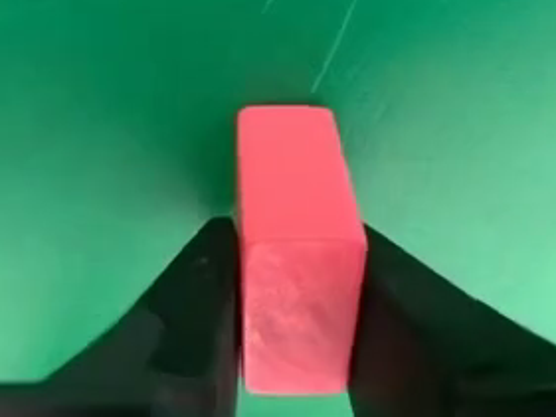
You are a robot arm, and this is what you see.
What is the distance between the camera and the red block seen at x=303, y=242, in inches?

3.1 inches

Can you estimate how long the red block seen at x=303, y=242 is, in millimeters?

45 millimeters

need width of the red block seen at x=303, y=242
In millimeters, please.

15 millimeters

